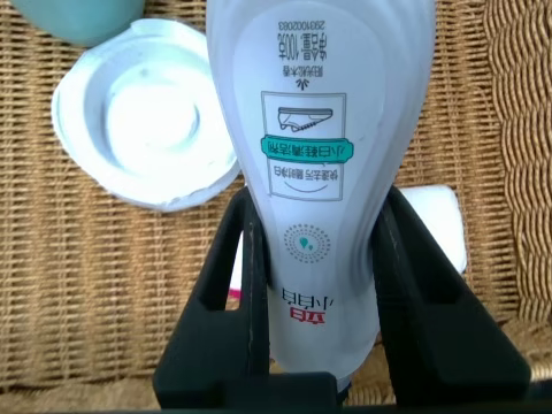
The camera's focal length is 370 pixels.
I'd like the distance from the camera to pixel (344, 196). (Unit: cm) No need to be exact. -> The estimated depth of pixel (344, 196) from the camera is 8 cm.
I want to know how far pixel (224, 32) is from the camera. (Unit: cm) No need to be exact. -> From the viewpoint of this photo, pixel (224, 32) is 7 cm away.
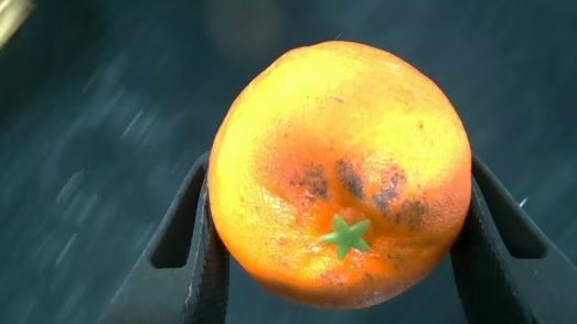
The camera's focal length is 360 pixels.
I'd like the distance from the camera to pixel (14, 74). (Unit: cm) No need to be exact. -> The estimated depth of pixel (14, 74) from the camera is 17 cm.
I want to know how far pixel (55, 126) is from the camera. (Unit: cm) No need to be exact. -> From the viewpoint of this photo, pixel (55, 126) is 17 cm away.
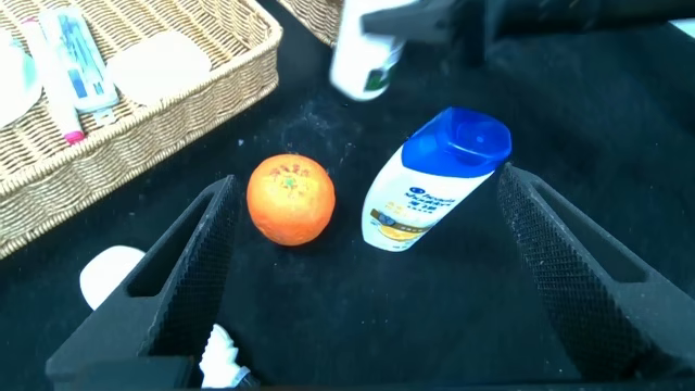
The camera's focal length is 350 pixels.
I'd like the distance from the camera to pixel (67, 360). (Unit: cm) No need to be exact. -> The estimated depth of pixel (67, 360) from the camera is 6 cm.
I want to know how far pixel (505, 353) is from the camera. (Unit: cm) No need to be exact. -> From the viewpoint of this photo, pixel (505, 353) is 30 cm away.
